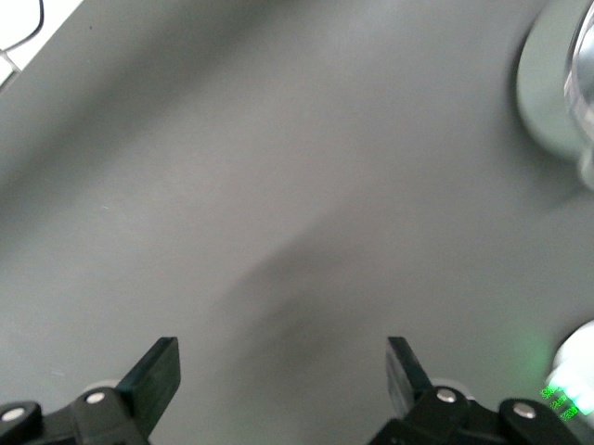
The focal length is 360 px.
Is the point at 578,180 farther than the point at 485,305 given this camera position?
No

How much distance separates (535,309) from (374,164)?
1.288 ft

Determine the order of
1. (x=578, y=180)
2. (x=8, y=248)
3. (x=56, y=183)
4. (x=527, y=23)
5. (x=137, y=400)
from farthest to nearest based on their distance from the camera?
(x=8, y=248)
(x=56, y=183)
(x=578, y=180)
(x=527, y=23)
(x=137, y=400)

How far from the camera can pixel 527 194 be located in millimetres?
576

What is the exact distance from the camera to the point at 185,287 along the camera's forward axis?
26.44 inches

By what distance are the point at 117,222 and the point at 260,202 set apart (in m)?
0.27

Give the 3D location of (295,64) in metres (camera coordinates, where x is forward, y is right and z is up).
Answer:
(0.545, -0.006, 0.243)

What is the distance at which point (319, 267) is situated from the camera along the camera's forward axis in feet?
2.10

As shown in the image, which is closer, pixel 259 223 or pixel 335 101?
pixel 335 101

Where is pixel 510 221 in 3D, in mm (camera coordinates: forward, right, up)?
(591, 349, 5)

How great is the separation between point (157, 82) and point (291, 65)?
21.7cm

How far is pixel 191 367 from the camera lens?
722 mm

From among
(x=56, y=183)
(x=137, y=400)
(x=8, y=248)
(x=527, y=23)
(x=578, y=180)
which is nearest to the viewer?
(x=137, y=400)

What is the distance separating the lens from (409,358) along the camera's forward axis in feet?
0.42

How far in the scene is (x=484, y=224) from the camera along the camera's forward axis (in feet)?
1.95

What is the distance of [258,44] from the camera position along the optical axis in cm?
54.1

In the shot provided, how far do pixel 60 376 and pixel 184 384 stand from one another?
271 mm

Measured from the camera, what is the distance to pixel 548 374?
26.33 inches

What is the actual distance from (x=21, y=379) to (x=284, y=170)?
73.4cm

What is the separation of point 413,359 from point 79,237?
0.69 metres

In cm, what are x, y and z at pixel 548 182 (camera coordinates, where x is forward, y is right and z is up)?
(56.8, 39.8, 6.7)

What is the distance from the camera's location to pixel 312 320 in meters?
0.67

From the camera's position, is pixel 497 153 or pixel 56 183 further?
pixel 56 183
